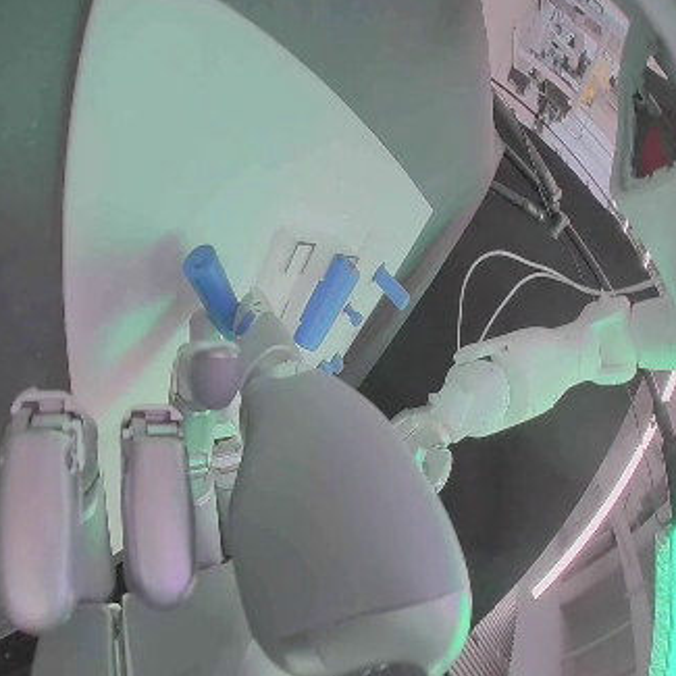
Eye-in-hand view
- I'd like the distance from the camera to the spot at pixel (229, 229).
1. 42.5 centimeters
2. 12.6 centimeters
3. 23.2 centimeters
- 2
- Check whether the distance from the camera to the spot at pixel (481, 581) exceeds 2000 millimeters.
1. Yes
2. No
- 2
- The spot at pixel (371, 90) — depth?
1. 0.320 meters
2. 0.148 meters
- 2
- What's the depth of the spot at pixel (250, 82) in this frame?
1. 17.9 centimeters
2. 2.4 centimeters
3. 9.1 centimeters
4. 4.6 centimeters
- 3
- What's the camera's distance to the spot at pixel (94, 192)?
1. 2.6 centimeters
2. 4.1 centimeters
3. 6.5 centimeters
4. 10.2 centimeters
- 3
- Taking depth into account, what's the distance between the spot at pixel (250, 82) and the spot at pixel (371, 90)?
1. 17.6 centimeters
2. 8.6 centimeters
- 2
